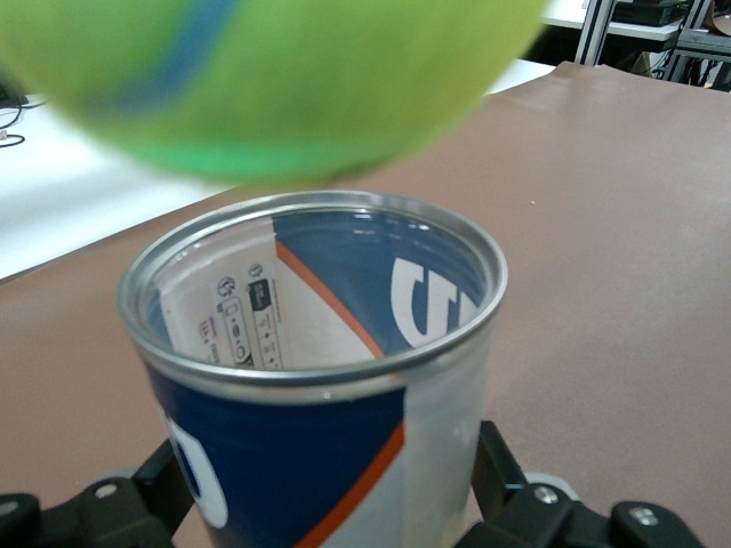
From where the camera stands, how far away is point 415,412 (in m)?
0.100

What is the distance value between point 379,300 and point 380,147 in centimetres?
5.4

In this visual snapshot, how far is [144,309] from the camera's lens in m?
0.113

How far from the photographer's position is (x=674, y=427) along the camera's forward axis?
0.953ft

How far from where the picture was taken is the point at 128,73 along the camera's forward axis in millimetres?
125

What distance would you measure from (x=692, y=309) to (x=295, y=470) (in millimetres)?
410

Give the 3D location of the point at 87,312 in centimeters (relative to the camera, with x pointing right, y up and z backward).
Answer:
(-24.3, -2.9, -37.9)

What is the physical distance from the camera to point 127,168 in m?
0.624

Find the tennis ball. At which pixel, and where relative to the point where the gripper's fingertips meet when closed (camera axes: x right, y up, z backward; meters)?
[274, 80], offset (-0.017, 0.120, 0.037)

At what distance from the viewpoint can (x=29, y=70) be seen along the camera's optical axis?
5.07 inches

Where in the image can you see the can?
[320, 388]

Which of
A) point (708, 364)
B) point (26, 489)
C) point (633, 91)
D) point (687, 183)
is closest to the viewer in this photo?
point (26, 489)

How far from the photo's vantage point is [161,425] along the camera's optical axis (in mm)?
293

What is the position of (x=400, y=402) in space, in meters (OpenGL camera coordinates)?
(0.007, -0.027, -0.096)

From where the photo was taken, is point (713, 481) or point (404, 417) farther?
point (713, 481)

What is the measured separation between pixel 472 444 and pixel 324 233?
0.275 ft

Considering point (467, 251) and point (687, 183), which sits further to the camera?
point (687, 183)

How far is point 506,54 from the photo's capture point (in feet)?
0.490

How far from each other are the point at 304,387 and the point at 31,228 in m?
0.559
